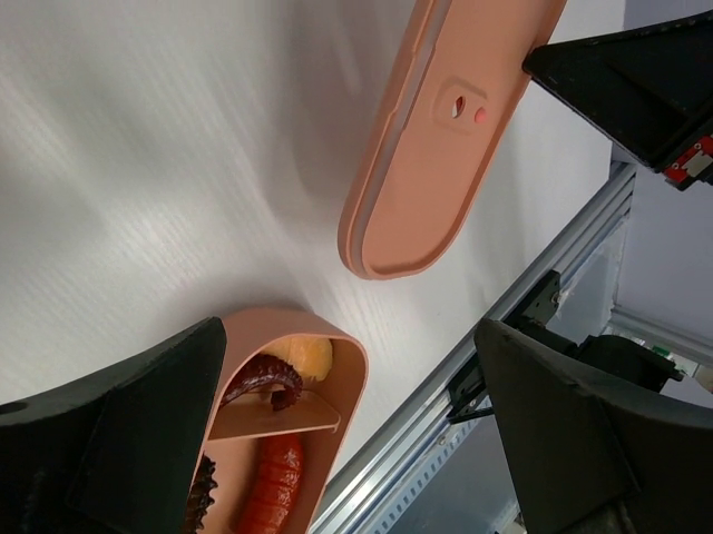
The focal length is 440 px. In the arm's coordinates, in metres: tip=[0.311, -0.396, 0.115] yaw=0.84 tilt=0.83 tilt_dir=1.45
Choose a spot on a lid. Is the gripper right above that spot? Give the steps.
Lid: at (457, 86)
Going straight down, the gripper lands at: (220, 245)
Offset right in the image ≈ 0.086 m
Offset up in the image ≈ 0.075 m
Image right, in the arm's axes = (cos(yaw), sin(yaw)) = (cos(0.84), sin(0.84)) = (0.667, 0.745)
Image up, in the arm's axes = (-sin(yaw), cos(yaw)) = (-0.745, 0.667)
Move = offset right * image right + offset up * image up = 0.086 * (0.667, 0.745) + 0.075 * (-0.745, 0.667) = (0.001, 0.114) m
Goal = tip + move = (0.311, -0.396) + (0.001, 0.114) = (0.312, -0.282) m
Length of the move = sqrt(0.001^2 + 0.114^2) = 0.114 m
Lined up (within 0.02 m)? 0.114 >= 0.02, so no
